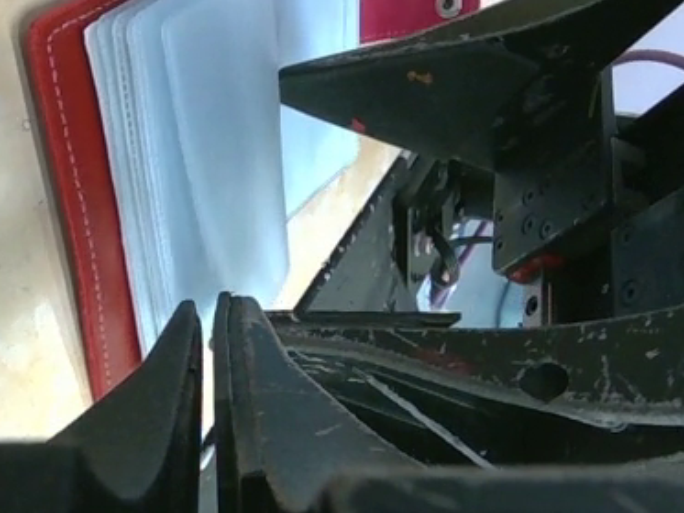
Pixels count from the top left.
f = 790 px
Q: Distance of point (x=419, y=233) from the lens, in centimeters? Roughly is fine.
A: Roughly 43 cm.
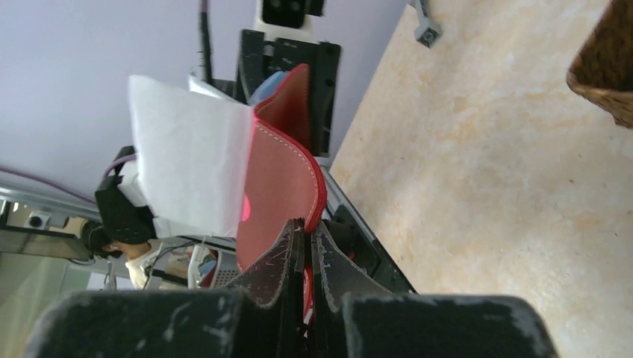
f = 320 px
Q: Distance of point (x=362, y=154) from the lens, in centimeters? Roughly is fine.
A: Roughly 68 cm.
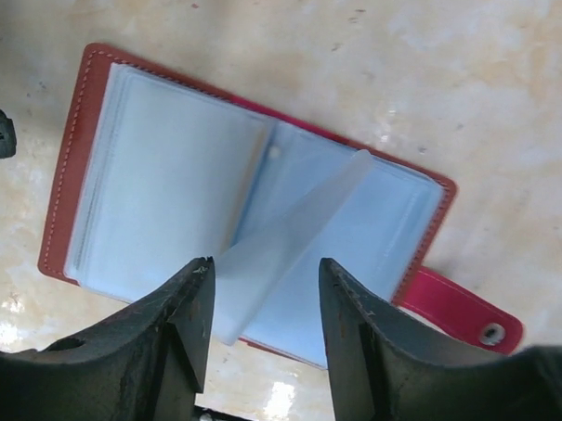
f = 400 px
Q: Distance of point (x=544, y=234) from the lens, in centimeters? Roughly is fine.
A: Roughly 18 cm.
